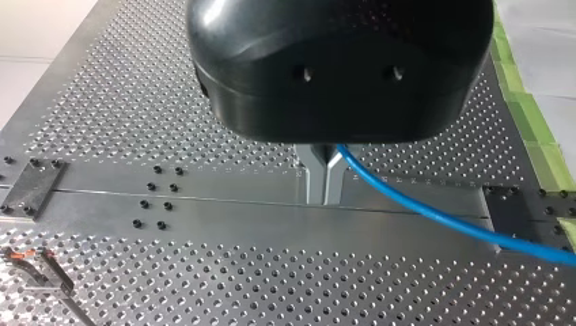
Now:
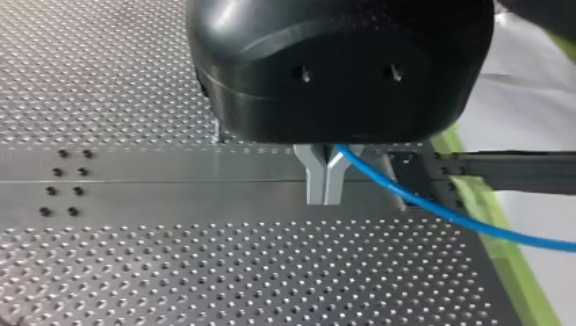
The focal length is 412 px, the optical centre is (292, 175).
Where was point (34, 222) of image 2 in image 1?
[128, 232]
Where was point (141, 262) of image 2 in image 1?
[217, 281]
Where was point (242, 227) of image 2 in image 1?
[316, 255]
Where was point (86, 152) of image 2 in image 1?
[178, 170]
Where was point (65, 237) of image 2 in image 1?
[153, 249]
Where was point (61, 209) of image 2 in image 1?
[152, 223]
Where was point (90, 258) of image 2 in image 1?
[172, 272]
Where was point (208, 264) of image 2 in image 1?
[280, 290]
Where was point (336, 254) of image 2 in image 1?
[415, 295]
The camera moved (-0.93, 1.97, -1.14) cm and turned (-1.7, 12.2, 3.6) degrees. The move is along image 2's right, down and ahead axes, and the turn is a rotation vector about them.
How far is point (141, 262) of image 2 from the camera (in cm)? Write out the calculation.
In image 1: (217, 281)
Lens distortion: small
With the camera's turn undone = (217, 281) rotated by (1.7, -12.2, -3.6) degrees = (129, 282)
Disparity in y = 282 - 262 = 20 px
Pixels from centre = 282 - 175 = 107 px
Depth = (focal length · move down - pixels from centre · move ahead) / disparity = (412 · 1.97 - 107 · (-1.14)) / 20 = (811.64 - (-121.98)) / 20 = 933.62 / 20 = 46.7 cm
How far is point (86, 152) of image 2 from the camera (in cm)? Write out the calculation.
In image 1: (178, 170)
Lens distortion: small
With the camera's turn undone = (178, 170) rotated by (1.7, -12.2, -3.6) degrees = (75, 167)
Disparity in y = 167 - 152 = 15 px
Pixels from centre = 167 - 175 = -8 px
Depth = (focal length · move down - pixels from centre · move ahead) / disparity = (412 · 1.97 - (-8) · (-1.14)) / 15 = (811.64 - 9.12) / 15 = 802.52 / 15 = 53.5 cm
